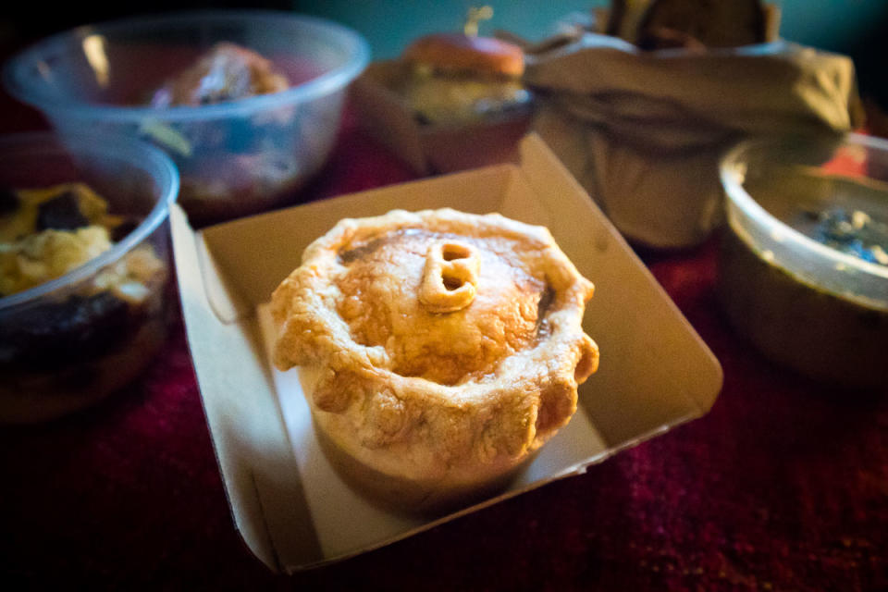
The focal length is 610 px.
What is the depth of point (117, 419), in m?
0.240
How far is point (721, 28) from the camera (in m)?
0.319
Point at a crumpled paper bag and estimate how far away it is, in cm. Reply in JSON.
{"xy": [677, 121], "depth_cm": 29.4}
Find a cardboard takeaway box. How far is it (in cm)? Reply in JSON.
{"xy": [275, 399], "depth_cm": 21.8}
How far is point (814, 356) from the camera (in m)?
0.248
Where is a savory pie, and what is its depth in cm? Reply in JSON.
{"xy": [436, 351], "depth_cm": 17.7}
